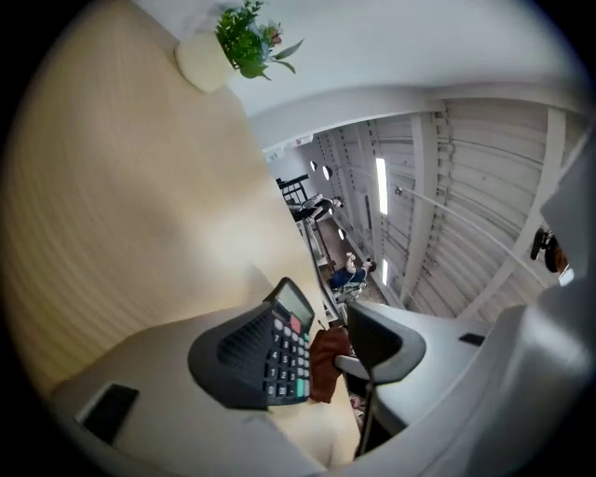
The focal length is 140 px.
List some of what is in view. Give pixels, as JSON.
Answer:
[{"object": "calculator", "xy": [286, 347]}, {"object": "cloth", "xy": [328, 366]}]

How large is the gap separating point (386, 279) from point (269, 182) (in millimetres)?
4882

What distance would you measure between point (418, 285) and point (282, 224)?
14.393 feet

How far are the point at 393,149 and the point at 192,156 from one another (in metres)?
3.348

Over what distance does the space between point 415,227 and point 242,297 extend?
3061 mm

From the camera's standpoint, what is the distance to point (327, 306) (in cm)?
125.7

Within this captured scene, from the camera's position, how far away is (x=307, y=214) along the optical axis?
2696mm

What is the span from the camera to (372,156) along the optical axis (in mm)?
3140

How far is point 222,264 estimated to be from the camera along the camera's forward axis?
0.141 m

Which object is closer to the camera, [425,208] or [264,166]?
[264,166]

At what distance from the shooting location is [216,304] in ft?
0.358

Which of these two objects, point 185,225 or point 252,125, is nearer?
point 185,225

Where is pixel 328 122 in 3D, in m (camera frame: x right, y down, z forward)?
(0.168, -0.956, 1.004)

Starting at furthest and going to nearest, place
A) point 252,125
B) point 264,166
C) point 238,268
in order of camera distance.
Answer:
point 252,125 > point 264,166 > point 238,268

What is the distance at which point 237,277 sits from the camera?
0.158 meters

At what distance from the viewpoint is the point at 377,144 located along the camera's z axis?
275.8cm

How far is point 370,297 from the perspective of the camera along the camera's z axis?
4.208 metres

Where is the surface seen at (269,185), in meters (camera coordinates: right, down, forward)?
(-0.158, -0.197, 0.542)
